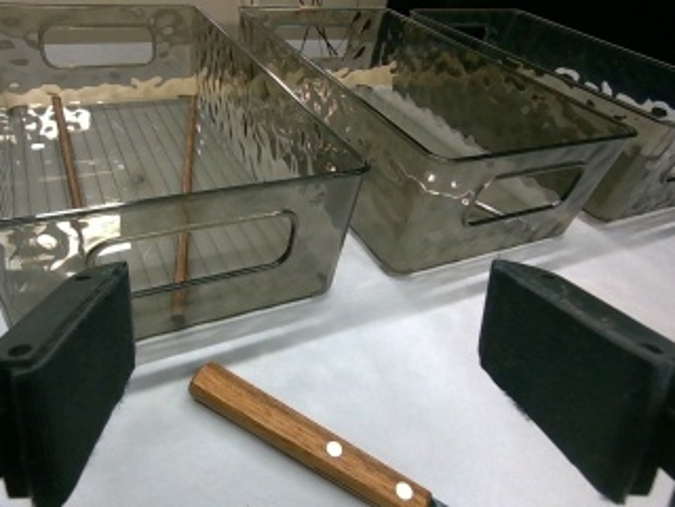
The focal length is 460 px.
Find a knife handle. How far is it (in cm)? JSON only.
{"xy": [220, 389], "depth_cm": 18.1}
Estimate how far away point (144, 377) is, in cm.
19.4
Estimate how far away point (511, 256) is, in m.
0.287
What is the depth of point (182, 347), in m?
0.207
